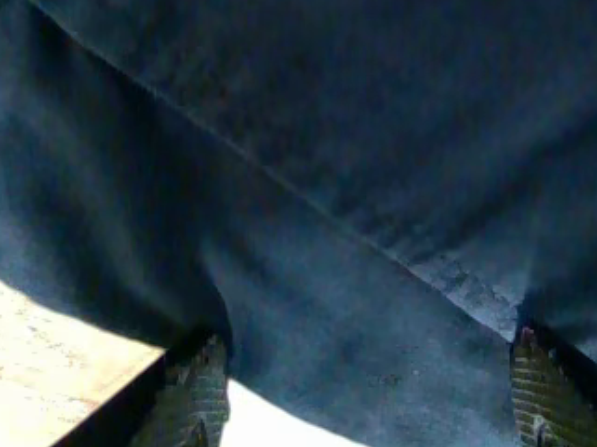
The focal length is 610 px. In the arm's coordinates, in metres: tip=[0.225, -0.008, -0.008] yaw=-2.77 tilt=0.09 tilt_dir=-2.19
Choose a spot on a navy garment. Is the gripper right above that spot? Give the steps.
Navy garment: at (348, 84)
Where the gripper would land: (364, 349)
Error right in the image ~ -0.002 m
Error up in the image ~ 0.044 m
Image right, in the arm's axes = (cos(yaw), sin(yaw)) = (cos(-2.77), sin(-2.77)) = (-0.932, -0.363)
Image up, in the arm's axes = (-sin(yaw), cos(yaw)) = (0.363, -0.932)
Move = error right * image right + error up * image up = -0.002 * (-0.932, -0.363) + 0.044 * (0.363, -0.932) = (0.018, -0.040) m
New position = tip + move = (0.225, -0.008) + (0.018, -0.040) = (0.243, -0.048) m
Length of the move = sqrt(0.018**2 + (-0.040)**2) = 0.044 m
Lined up (within 0.02 m)? 0.044 >= 0.02, so no
